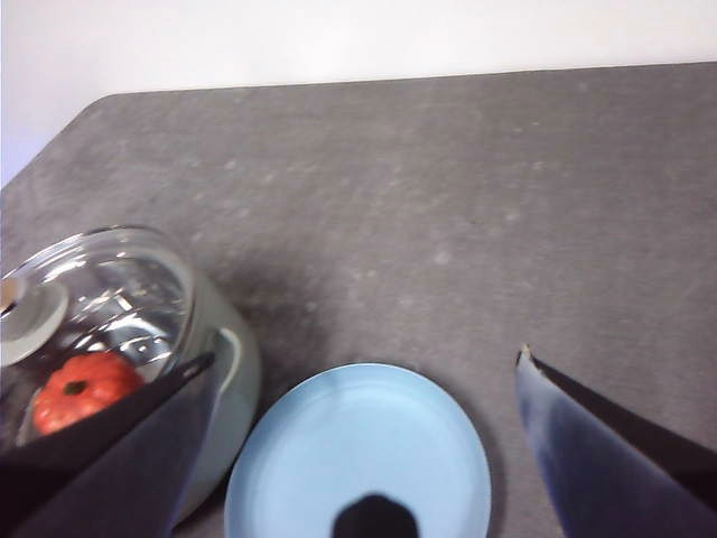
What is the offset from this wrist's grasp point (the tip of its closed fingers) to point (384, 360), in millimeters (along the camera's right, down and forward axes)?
(16, 60, 330)

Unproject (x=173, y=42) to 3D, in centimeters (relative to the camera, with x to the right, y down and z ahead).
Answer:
(-32.4, -37.7, 84.8)

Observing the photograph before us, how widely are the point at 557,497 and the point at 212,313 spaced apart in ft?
1.054

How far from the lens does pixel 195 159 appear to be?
76.3cm

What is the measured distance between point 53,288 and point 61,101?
2.845 feet

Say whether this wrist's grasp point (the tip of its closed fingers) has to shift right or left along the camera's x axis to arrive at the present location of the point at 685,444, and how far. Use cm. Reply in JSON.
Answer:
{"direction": "right", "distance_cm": 5.4}

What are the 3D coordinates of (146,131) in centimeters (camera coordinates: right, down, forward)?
(-37.5, -23.0, 86.0)

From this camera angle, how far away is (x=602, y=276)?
0.462 m

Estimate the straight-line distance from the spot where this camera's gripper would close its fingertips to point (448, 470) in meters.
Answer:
0.288

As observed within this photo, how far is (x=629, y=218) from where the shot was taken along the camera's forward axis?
49.5cm

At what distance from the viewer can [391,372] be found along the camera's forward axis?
427mm

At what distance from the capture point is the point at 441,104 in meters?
0.697

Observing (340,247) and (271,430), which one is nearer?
(271,430)

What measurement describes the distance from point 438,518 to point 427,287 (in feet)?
0.697

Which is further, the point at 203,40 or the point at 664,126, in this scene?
the point at 203,40

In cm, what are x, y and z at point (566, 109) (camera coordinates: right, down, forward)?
(24.4, -19.4, 62.2)

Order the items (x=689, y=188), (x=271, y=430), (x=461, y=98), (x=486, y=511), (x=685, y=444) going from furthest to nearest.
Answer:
(x=461, y=98), (x=689, y=188), (x=271, y=430), (x=486, y=511), (x=685, y=444)

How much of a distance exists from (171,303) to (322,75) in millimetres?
496

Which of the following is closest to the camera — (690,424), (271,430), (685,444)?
(685,444)

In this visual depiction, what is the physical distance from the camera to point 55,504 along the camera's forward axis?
0.232 feet

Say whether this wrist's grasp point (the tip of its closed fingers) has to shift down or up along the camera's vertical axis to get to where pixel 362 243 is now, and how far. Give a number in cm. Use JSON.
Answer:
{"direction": "up", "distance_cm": 5.3}

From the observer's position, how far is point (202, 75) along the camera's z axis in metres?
0.886

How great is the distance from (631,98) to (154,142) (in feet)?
2.290

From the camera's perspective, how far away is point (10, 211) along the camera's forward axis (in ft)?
2.618

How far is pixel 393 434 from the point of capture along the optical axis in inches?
16.29

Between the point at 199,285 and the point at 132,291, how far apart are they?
11.5 centimetres

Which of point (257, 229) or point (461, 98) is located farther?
point (461, 98)
